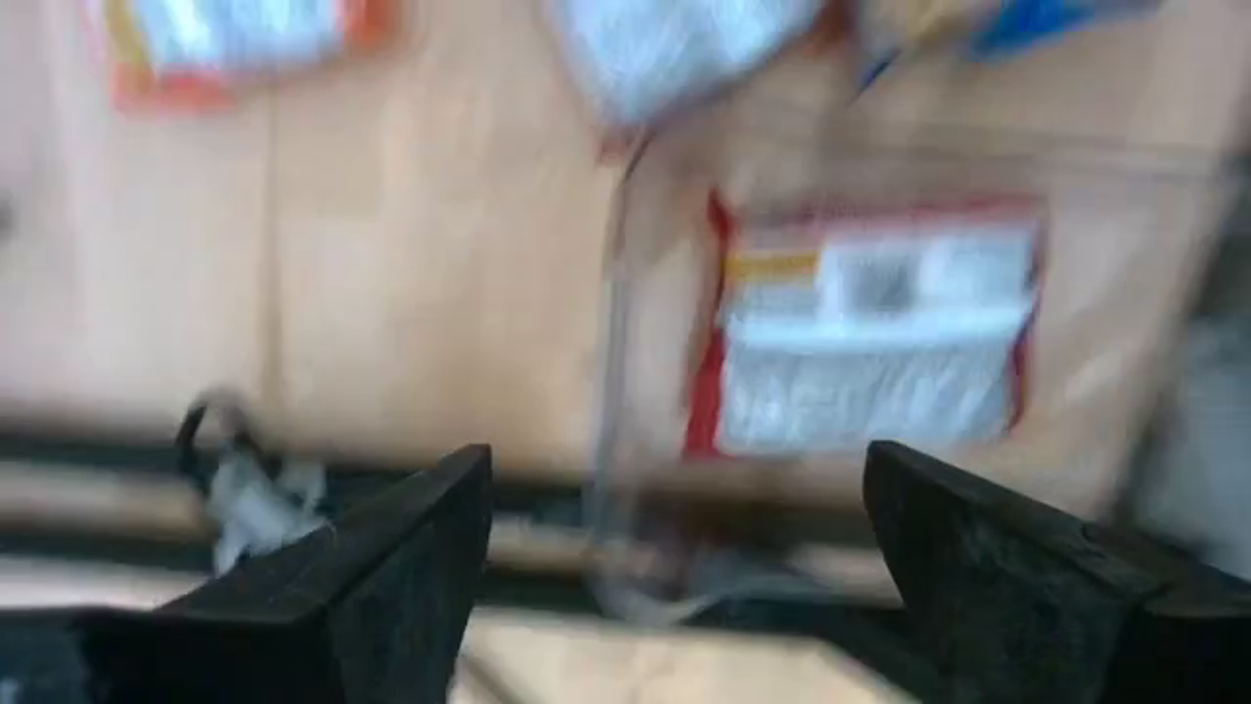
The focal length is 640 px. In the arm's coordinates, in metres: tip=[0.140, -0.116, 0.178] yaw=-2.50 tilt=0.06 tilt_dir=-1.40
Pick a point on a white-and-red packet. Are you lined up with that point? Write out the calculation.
White-and-red packet: pixel (870, 333)
Going straight down, the gripper lands at: (644, 280)
Gap right in the image ≈ 0.087 m
Gap up in the image ≈ -0.014 m
Image right, in the arm's axes = (cos(yaw), sin(yaw)) = (cos(-2.50), sin(-2.50)) = (-0.801, -0.598)
Image up, in the arm's axes = (-sin(yaw), cos(yaw)) = (0.598, -0.801)
Move = gap right × image right + gap up × image up = 0.087 × (-0.801, -0.598) + (-0.014) × (0.598, -0.801) = (-0.078, -0.041) m
Target = tip + move = (0.140, -0.116) + (-0.078, -0.041) = (0.062, -0.157) m
Length of the move = √((-0.078)² + (-0.041)²) = 0.088 m
Lined up (within 0.02 m)? 0.088 ≥ 0.02, so no
